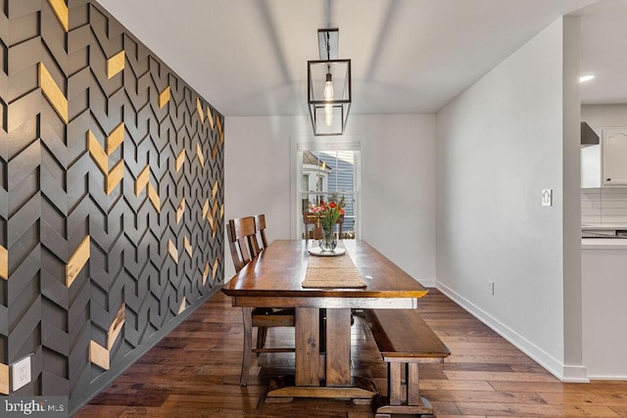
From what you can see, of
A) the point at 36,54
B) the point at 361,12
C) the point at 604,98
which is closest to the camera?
the point at 36,54

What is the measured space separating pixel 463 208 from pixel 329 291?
274 centimetres

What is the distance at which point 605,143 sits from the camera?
155 inches

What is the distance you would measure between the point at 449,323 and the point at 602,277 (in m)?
1.27

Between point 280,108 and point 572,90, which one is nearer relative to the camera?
point 572,90

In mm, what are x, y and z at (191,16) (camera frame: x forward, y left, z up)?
(2119, 814, 1288)

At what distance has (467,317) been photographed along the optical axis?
3.19 metres

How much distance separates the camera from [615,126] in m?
3.99

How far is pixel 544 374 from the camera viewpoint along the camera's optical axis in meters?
2.14

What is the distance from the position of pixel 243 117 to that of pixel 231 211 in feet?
4.38

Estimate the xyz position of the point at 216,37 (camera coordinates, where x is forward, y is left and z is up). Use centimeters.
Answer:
(239, 73, 129)

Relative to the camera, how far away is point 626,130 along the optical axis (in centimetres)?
392

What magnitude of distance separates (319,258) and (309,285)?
0.70 metres

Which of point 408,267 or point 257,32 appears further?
point 408,267

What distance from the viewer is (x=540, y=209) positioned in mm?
2332

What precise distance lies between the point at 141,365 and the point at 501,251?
305 cm

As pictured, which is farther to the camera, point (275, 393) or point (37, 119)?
point (275, 393)

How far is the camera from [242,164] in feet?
14.7

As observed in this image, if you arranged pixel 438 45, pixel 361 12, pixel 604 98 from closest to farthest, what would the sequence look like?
pixel 361 12 < pixel 438 45 < pixel 604 98

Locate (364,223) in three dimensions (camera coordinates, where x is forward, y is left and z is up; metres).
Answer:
(4.46, -0.72, -0.21)

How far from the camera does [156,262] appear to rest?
2.60 metres

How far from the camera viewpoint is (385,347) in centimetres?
166

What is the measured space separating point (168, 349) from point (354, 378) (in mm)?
1514
